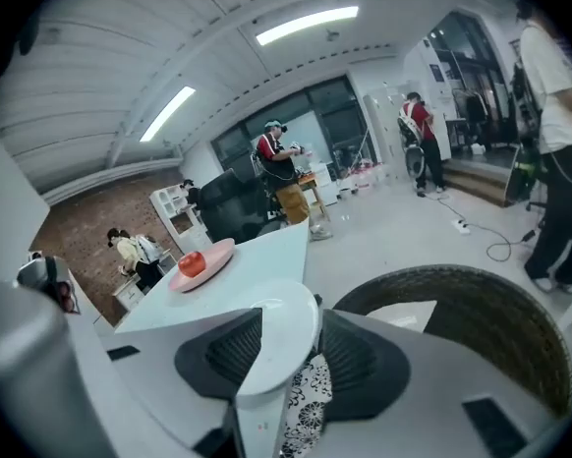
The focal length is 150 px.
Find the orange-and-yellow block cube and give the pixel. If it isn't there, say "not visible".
not visible
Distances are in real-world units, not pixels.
Calculate the distance from pixel (280, 290) to pixel (406, 221).
about 1.84 meters
Work out which of the pink plate and pixel (232, 138) is closer to the camera. If it isn't there, say "not visible".
the pink plate
does the camera sit more than 2.5 meters from pixel (235, 158)
True or false?
true
